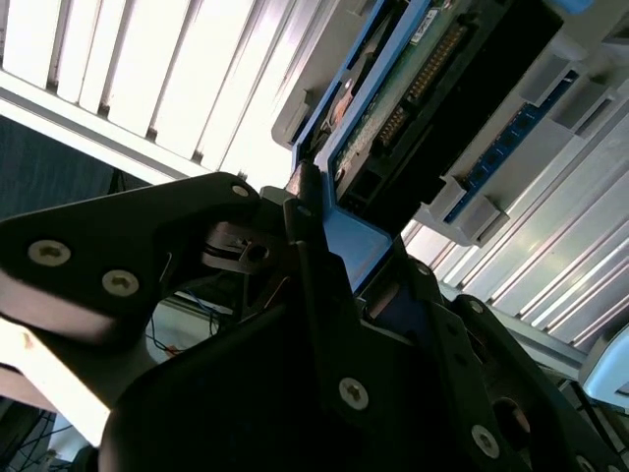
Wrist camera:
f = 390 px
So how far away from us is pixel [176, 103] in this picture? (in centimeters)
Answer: 30.2 centimeters
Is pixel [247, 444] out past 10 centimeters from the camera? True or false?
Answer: False
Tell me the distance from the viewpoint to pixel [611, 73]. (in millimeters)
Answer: 274 millimeters
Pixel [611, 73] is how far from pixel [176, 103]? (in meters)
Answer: 0.321 meters
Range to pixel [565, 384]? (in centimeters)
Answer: 146.6 centimeters
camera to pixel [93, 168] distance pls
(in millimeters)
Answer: 1218 millimeters
